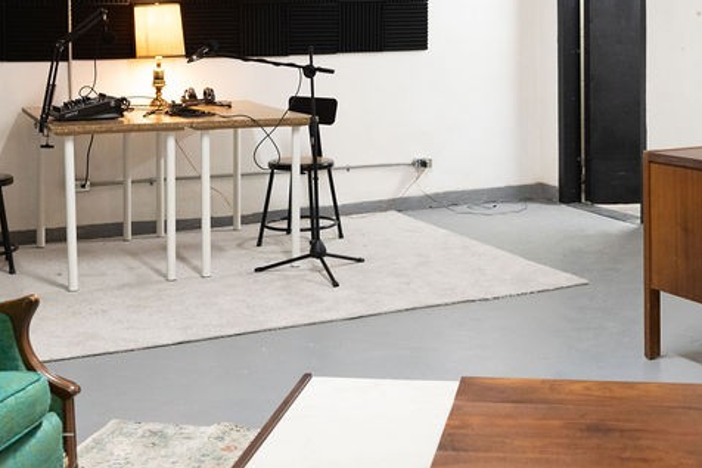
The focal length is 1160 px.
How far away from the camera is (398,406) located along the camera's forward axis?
2758 millimetres

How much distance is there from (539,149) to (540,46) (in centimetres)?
81

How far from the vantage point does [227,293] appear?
5948 millimetres

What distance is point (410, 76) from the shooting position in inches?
335

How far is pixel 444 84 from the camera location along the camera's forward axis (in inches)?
340

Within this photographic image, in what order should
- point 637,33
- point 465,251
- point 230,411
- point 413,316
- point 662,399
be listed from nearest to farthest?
point 662,399 < point 230,411 < point 413,316 < point 465,251 < point 637,33

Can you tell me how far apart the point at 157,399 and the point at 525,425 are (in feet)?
6.59

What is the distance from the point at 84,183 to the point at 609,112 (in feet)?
12.3

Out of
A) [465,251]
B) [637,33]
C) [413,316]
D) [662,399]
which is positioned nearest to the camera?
[662,399]

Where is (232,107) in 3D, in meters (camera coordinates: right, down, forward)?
(-0.71, -0.76, 7.06)

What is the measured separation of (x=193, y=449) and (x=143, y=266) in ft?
10.3

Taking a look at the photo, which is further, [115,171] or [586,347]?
[115,171]

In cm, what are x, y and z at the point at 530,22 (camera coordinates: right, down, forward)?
(139, -164, 886)

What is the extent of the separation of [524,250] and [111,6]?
10.2 ft

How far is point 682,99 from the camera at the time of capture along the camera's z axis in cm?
726

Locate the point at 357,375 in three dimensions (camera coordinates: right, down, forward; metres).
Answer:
(0.03, 0.54, 4.51)

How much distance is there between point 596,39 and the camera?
8450mm

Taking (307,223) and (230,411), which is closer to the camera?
(230,411)

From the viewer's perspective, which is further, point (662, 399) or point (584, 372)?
point (584, 372)

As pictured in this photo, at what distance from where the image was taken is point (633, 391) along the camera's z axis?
2.78 meters

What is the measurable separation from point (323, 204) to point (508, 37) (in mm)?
1934

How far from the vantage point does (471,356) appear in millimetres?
4705

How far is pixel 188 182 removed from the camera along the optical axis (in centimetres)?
801
